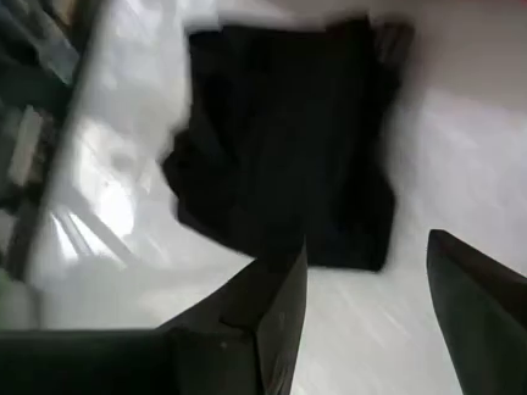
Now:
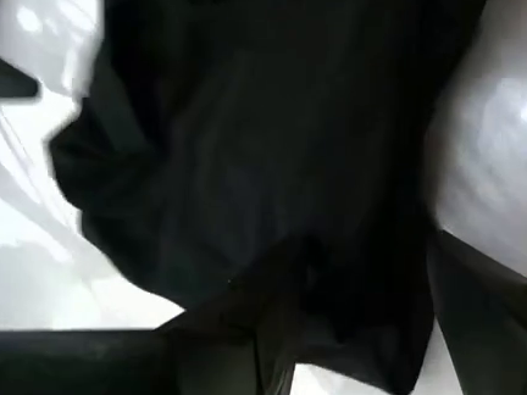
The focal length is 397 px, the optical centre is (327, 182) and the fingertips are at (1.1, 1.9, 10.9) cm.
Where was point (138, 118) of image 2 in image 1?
[218, 147]
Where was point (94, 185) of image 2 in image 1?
[190, 186]
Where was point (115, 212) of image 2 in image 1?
[203, 202]
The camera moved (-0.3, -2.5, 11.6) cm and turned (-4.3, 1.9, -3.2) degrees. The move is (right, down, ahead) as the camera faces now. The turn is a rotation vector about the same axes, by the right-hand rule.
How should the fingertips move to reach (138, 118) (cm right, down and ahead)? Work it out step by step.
Same point in image 1: (218, 147)
Lens distortion: small
Without the rotation = (218, 147) rotated by (4.3, -1.9, 3.2) degrees = (206, 110)
Disparity in x = 206 − 138 = 68 px
Pixels from centre = 206 − 327 = -121 px
Depth = (focal length × move right − pixels from centre × move ahead) / disparity = (397 × (-0.3) − (-121) × 11.6) / 68 = (-119.1 − (-1403.6)) / 68 = 1284.5 / 68 = 18.9 cm
Right of the camera ≈ -9.1 cm
Down from the camera ≈ -3.0 cm
From the fingertips = (right, down, depth) − fingertips = (-9.1, -3.0, 18.9) − (1.1, 1.9, 10.9) = (-10.2, -4.9, 8.0) cm
Would the fingertips close on that exact spot? no
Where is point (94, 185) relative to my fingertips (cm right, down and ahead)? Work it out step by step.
Same point in image 1: (190, 186)
Lens distortion: small
Without the rotation = (190, 186) rotated by (4.3, -1.9, 3.2) degrees = (176, 148)
Disparity in x = 176 − 94 = 82 px
Pixels from centre = 176 − 327 = -151 px
Depth = (focal length × move right − pixels from centre × move ahead) / disparity = (397 × (-0.3) − (-151) × 11.6) / 82 = (-119.1 − (-1751.6)) / 82 = 1632.5 / 82 = 19.9 cm
Right of the camera = (x − centre x) × depth / focal length = (94 − 327) × 19.9 / 397 = -11.7 cm
Down from the camera = (y − centre y) × depth / focal length = (185 − 182) × 19.9 / 397 = 0.2 cm
From the fingertips = (right, down, depth) − fingertips = (-11.7, 0.2, 19.9) − (1.1, 1.9, 10.9) = (-12.8, -1.7, 9.0) cm
Would the fingertips close on that exact spot? no
